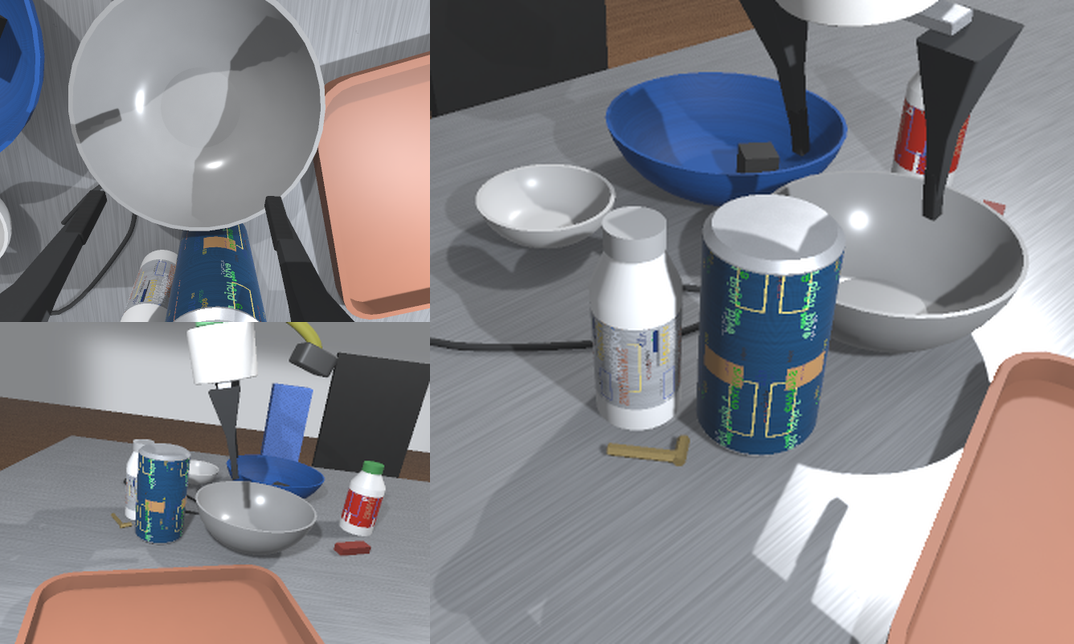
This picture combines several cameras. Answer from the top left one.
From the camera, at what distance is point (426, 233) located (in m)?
0.270

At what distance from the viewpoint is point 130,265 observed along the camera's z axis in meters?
0.282

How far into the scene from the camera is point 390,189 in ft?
0.837

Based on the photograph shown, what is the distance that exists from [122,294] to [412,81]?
0.345 meters

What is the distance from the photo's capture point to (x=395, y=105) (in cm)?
23.1

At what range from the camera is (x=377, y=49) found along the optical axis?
0.721 feet

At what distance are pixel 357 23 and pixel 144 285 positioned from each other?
0.275m

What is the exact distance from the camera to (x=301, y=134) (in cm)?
19.6

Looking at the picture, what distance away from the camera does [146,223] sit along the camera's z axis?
0.876 ft

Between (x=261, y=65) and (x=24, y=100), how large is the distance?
185mm

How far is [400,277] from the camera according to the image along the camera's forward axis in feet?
0.940

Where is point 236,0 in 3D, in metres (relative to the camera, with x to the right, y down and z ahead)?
(0.013, -0.099, 0.168)

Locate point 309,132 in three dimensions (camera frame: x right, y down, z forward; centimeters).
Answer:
(6.5, -1.9, 18.8)

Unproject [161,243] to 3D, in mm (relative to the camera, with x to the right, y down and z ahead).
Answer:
(-55, 84, 274)

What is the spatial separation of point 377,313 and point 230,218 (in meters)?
0.208

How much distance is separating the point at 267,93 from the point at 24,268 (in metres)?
0.300

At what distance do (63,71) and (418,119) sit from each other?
30.1cm

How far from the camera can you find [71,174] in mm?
250
